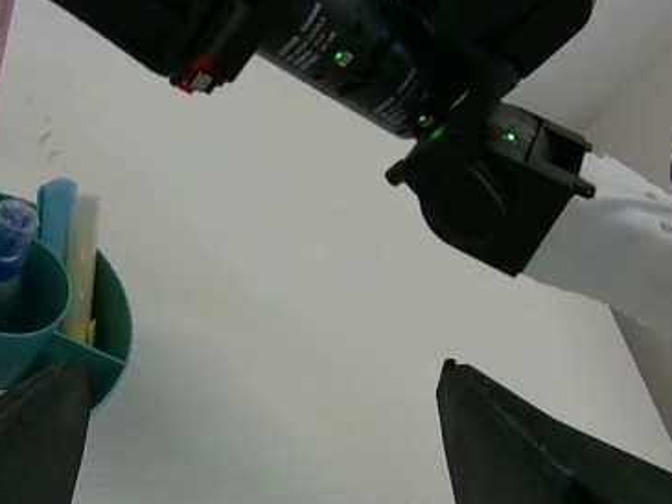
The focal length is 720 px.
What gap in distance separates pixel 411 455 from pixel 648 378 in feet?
1.807

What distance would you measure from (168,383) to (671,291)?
32.2 centimetres

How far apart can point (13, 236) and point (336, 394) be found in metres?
0.330

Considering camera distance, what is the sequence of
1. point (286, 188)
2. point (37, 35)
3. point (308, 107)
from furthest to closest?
point (308, 107) > point (286, 188) > point (37, 35)

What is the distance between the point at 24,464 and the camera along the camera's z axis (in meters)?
0.111

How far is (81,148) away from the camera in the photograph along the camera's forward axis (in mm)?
576

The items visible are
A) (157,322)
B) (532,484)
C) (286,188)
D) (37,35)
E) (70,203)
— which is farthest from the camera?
(286,188)

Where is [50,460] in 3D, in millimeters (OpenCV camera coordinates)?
(-50, 37, 123)

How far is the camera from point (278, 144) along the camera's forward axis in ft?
2.410

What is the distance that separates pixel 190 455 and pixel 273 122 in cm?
38.9

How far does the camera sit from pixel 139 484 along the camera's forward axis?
0.441 metres

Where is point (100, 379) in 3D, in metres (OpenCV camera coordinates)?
(-0.127, 0.069, 0.379)

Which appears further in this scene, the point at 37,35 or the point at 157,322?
the point at 37,35

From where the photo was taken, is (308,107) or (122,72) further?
(308,107)

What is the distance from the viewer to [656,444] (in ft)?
2.702

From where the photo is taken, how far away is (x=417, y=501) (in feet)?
1.860

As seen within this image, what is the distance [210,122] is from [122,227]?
0.586 feet

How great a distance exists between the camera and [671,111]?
1.052 m

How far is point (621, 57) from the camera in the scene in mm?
1064

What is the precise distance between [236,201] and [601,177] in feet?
1.213

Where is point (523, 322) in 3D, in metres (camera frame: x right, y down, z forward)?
(0.207, 0.079, 0.809)

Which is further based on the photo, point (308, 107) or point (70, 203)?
point (308, 107)

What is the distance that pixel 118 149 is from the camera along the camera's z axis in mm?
599
